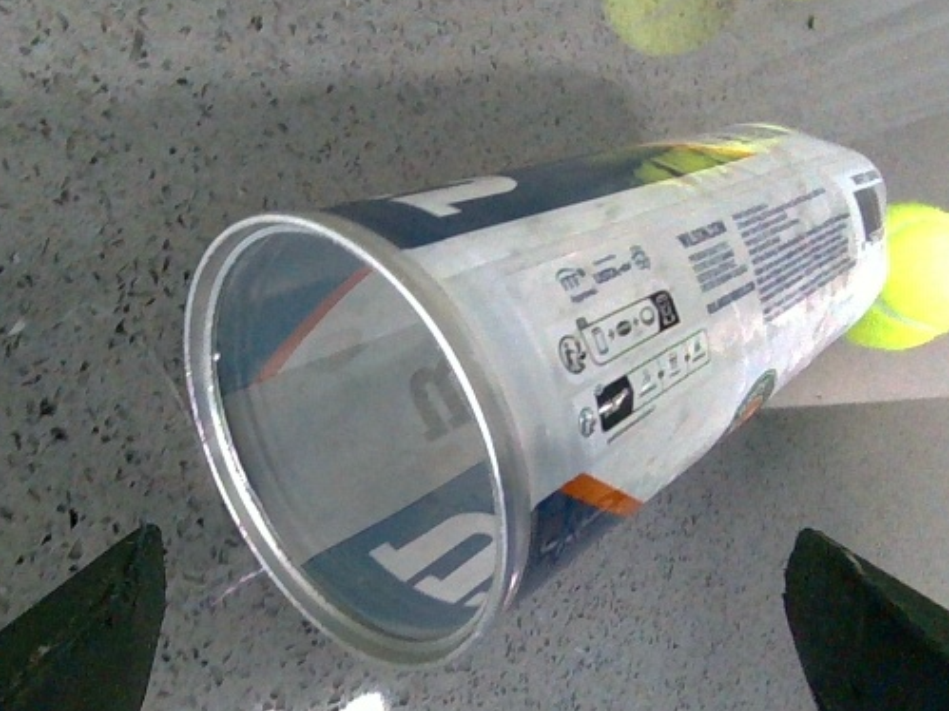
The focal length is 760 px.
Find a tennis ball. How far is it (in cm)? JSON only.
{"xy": [929, 293], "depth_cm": 32.6}
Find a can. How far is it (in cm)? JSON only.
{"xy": [430, 322], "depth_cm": 9.5}
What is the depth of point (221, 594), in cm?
14.2
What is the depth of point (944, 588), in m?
0.49
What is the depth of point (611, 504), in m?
0.12
